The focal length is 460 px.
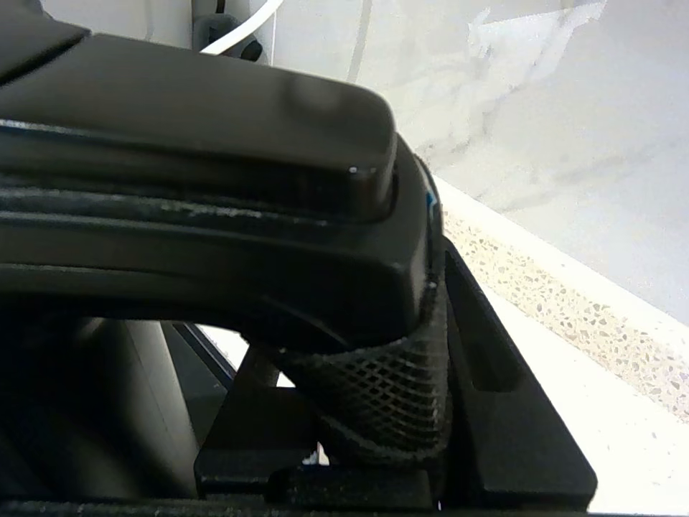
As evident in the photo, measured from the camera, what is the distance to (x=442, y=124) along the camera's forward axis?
0.33 metres

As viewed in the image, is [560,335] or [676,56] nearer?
[676,56]

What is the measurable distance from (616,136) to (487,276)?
0.390ft

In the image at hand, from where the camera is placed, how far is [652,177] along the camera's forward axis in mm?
254

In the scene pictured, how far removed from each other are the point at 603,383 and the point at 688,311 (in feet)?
0.21

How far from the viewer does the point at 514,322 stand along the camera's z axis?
0.32m

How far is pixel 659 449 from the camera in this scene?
26.0 centimetres

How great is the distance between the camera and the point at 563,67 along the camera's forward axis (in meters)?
0.26

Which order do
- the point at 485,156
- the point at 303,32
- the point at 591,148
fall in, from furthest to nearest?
1. the point at 303,32
2. the point at 485,156
3. the point at 591,148

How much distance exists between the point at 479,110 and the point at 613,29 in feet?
0.29

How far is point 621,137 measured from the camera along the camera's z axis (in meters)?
0.26

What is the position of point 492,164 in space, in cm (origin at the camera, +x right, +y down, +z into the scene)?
(10.1, -6.4, 31.9)

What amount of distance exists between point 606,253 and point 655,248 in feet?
0.09

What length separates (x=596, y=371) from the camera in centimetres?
29.2

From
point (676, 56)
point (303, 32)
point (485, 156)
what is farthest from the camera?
point (303, 32)

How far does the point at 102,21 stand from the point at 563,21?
337mm

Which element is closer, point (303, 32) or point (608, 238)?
point (608, 238)

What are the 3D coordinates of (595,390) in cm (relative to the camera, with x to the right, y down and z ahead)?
(15.2, 8.0, 28.3)

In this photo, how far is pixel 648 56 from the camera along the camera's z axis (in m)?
0.23

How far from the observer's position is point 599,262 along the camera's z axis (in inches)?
11.67

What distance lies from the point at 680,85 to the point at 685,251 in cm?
9.0

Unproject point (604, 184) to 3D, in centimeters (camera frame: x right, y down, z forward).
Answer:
(15.2, -4.3, 27.3)

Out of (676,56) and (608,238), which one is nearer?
(676,56)
